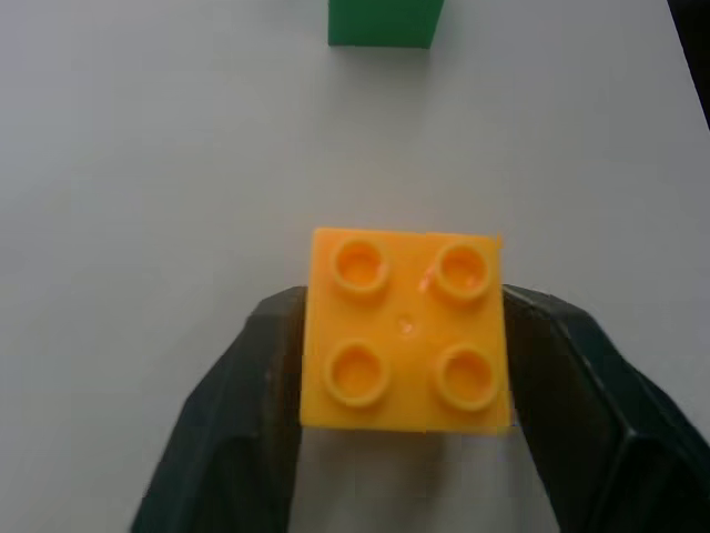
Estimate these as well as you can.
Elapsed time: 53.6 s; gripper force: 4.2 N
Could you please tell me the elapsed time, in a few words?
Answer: 53.6 s
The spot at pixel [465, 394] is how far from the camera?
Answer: Estimated at 0.074 m.
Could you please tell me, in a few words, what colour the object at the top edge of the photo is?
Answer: Green
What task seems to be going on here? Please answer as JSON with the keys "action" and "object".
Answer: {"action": "grasping", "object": "toy block"}
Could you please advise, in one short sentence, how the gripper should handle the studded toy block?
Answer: Hold it firmly by two opposite sides, keeping it level and avoiding excessive squeezing.
